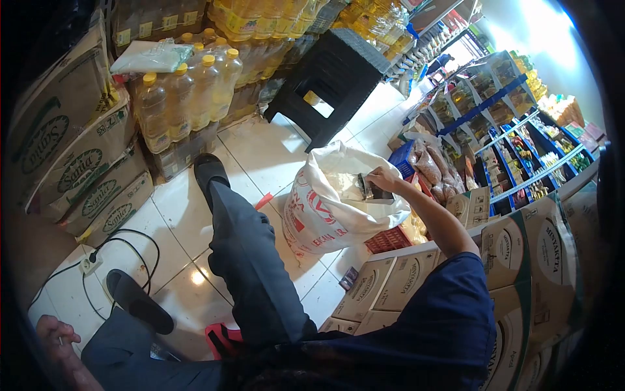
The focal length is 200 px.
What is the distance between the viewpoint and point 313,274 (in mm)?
808

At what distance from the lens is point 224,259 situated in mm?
277

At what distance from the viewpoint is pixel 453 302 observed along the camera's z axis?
0.189 meters

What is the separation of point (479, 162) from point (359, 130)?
96.80 inches

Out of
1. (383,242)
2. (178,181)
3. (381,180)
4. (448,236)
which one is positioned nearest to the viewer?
(448,236)

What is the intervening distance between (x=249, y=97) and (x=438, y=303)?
95.6 cm

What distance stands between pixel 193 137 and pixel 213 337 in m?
0.652

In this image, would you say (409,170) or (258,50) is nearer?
(258,50)

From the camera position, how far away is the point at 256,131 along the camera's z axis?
3.038ft

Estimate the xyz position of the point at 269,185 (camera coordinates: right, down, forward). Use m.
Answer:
(-0.171, -0.035, 0.865)

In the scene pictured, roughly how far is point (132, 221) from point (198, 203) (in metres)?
0.290

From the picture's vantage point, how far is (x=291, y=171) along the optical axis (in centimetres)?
94.6

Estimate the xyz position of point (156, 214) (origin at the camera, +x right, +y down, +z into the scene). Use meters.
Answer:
(-0.567, 0.076, 0.584)

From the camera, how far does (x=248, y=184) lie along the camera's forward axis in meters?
0.808

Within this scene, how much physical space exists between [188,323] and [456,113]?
2342 mm

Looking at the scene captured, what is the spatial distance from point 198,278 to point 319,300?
0.501 metres

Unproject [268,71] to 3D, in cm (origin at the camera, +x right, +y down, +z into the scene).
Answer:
(-16.5, -50.0, 69.6)

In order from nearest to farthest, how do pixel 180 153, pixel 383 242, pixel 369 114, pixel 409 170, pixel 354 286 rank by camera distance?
pixel 180 153
pixel 354 286
pixel 383 242
pixel 409 170
pixel 369 114

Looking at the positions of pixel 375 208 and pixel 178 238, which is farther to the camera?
pixel 375 208

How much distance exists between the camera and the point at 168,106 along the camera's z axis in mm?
342

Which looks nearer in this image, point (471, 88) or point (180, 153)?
point (180, 153)

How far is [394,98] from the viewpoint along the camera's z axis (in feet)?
6.770

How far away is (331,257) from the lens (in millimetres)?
881
